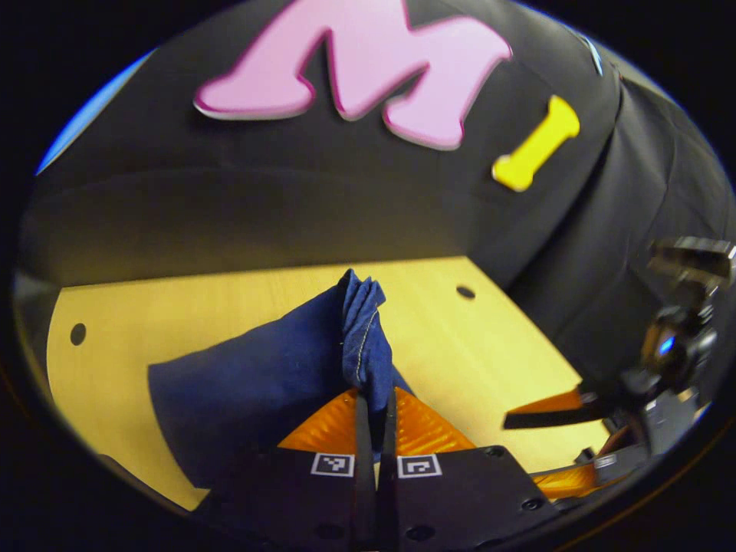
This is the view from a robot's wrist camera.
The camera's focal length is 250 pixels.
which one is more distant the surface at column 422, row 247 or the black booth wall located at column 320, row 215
The surface at column 422, row 247 is farther.
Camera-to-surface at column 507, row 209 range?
Depth: 46.1 cm.
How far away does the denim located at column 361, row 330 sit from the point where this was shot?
Somewhere near 13.7 cm.
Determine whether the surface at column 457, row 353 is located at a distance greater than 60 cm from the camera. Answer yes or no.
no
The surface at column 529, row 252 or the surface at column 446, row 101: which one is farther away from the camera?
It would be the surface at column 529, row 252.
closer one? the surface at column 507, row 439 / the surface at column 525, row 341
The surface at column 507, row 439 is closest.
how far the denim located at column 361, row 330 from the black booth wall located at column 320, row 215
Around 24.6 cm, point to point.
